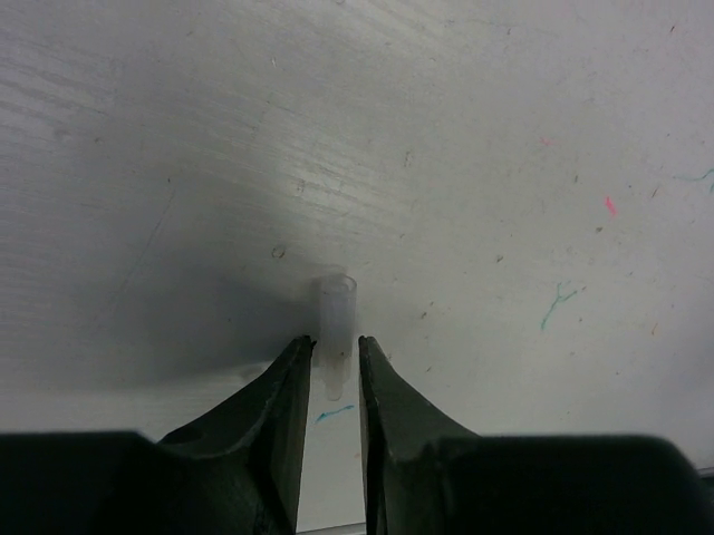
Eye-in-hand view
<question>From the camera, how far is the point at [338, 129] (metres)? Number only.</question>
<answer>0.115</answer>
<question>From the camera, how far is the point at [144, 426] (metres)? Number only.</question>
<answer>0.142</answer>
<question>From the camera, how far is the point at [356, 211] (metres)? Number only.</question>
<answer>0.131</answer>
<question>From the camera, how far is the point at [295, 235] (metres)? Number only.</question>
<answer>0.127</answer>
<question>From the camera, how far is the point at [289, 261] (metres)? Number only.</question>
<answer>0.131</answer>
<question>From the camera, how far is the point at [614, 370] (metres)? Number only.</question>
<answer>0.255</answer>
